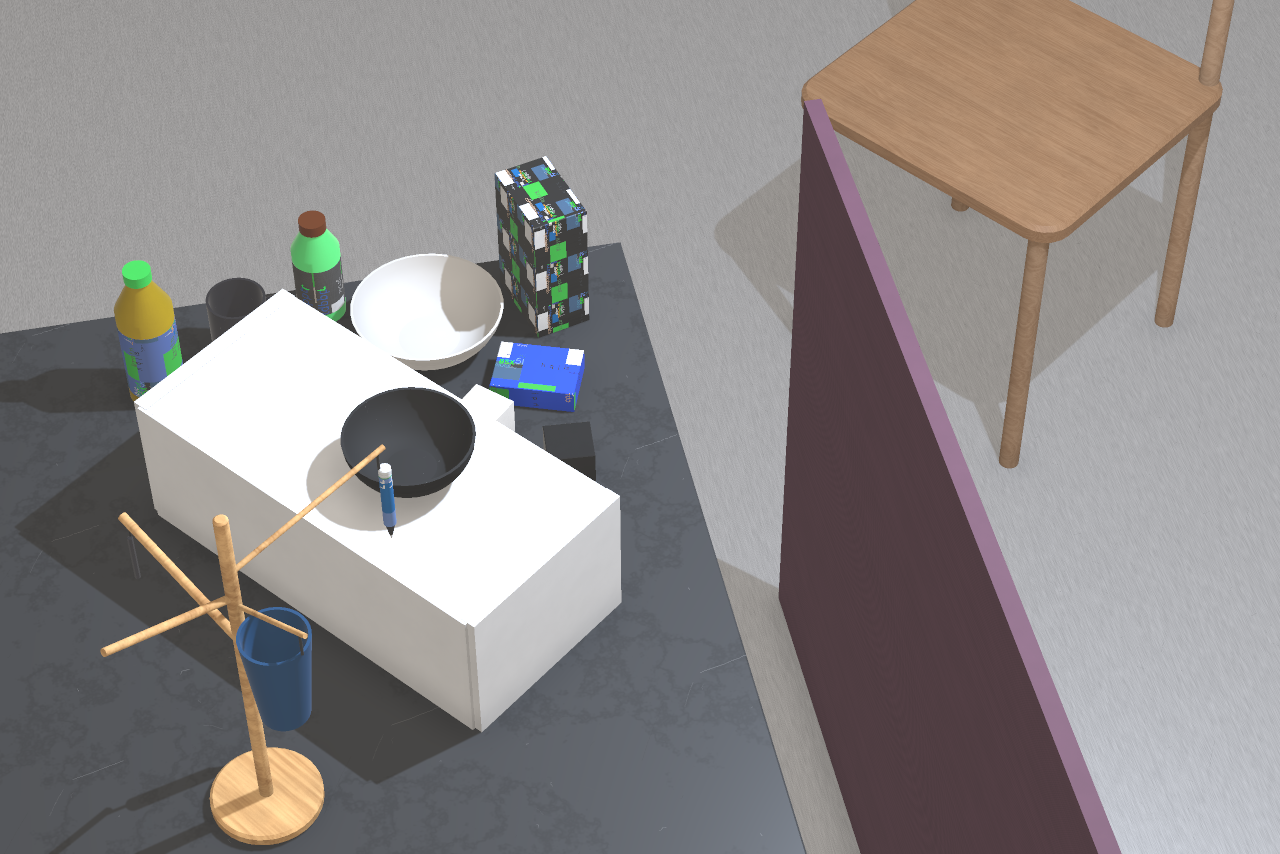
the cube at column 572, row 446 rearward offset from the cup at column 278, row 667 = 52 centimeters
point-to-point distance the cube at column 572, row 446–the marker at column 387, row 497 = 42 centimeters
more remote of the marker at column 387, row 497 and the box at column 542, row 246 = The box
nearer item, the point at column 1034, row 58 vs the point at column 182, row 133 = The point at column 1034, row 58
